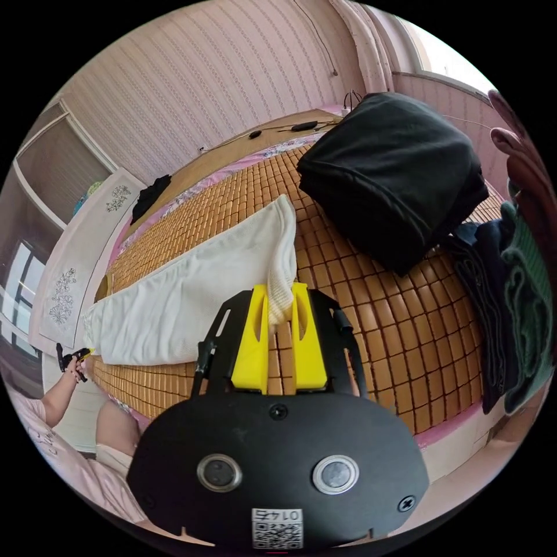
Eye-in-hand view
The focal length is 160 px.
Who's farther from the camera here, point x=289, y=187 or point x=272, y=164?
point x=272, y=164
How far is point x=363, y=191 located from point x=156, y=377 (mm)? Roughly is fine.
503
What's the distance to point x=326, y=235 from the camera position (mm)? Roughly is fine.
285
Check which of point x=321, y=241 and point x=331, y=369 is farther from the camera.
point x=321, y=241
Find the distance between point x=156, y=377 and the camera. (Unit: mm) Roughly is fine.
263
